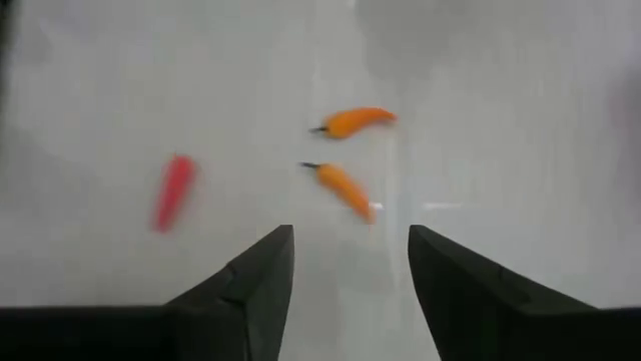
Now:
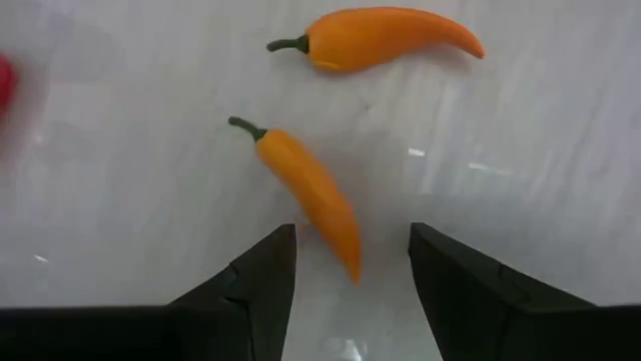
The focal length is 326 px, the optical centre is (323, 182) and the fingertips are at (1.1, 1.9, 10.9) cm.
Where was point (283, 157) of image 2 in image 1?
[331, 176]
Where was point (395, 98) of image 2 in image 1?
[364, 147]
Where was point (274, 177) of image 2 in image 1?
[325, 191]
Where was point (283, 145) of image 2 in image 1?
[332, 171]
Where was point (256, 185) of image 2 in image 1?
[313, 199]
